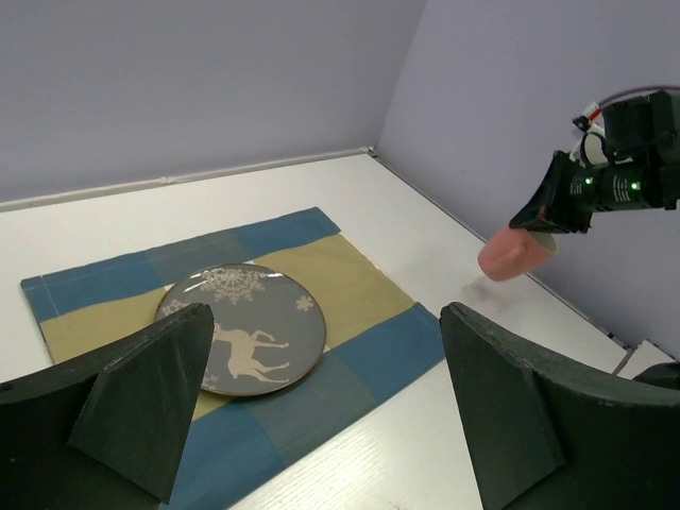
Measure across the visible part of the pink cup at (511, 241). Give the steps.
True span ≈ 7.5 cm
Opposite edges: (504, 226), (526, 271)
Span in the image = √((526 - 504)² + (271 - 226)²) = 50 px
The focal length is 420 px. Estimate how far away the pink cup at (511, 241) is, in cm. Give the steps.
Depth = focal length × true span / span in the image = 420 × 7.5 / 50 = 63.0 cm
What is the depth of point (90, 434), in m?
0.077
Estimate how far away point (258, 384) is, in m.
0.472
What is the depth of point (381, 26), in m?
0.847
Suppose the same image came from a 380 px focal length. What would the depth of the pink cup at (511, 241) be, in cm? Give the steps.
Depth = focal length × true span / span in the image = 380 × 7.5 / 50 = 57.0 cm
